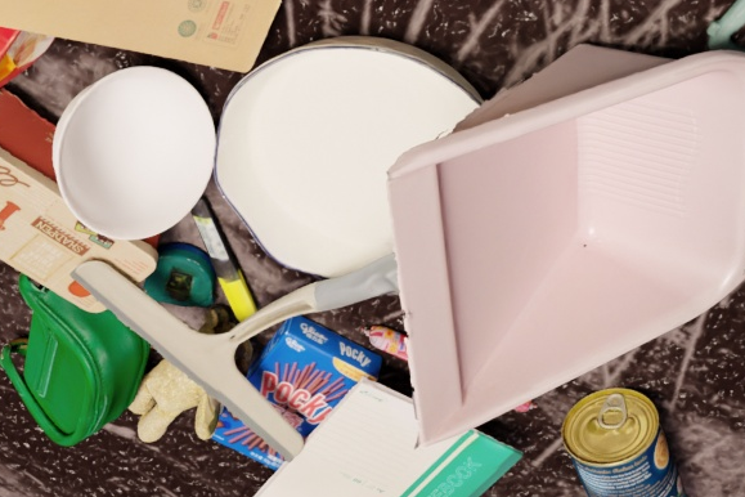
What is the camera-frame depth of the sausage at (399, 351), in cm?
93.0
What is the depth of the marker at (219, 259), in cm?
90.3
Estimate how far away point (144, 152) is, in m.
0.778
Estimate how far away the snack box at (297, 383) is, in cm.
97.4
